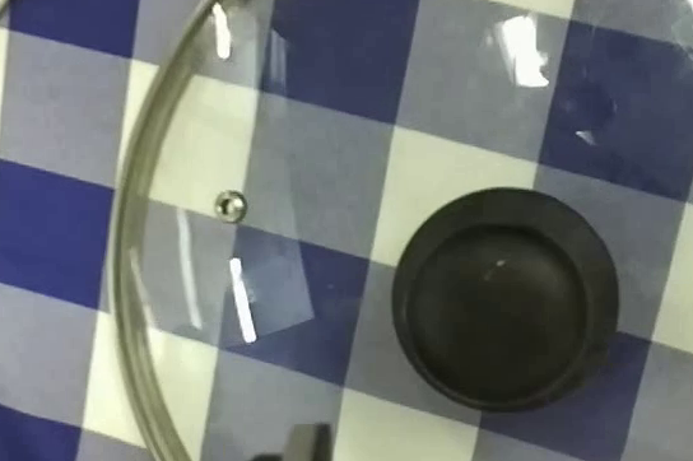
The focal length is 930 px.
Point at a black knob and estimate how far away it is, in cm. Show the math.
Position in the image: (505, 278)
Edges: (392, 299), (618, 299)
Size in pixels = 618 - 392 = 226 px
Actual size ≈ 5.7 cm
Depth = focal length * actual size / size in pixels = 930 * 5.7 / 226 = 23.5 cm
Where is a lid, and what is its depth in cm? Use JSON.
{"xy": [550, 227], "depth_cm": 22.9}
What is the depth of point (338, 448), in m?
0.298
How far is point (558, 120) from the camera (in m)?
0.266
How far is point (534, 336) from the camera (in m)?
0.221
